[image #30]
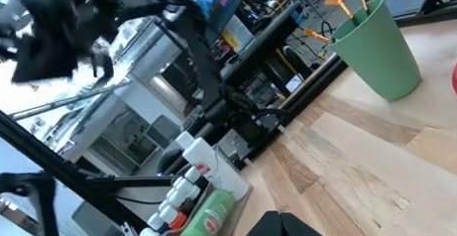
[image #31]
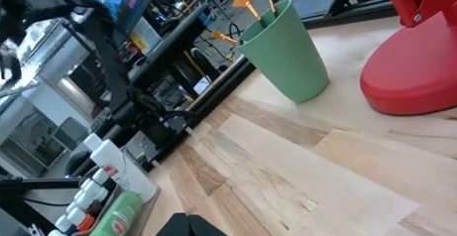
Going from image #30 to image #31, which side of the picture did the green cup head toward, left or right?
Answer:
left
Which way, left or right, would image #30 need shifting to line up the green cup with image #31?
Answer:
left
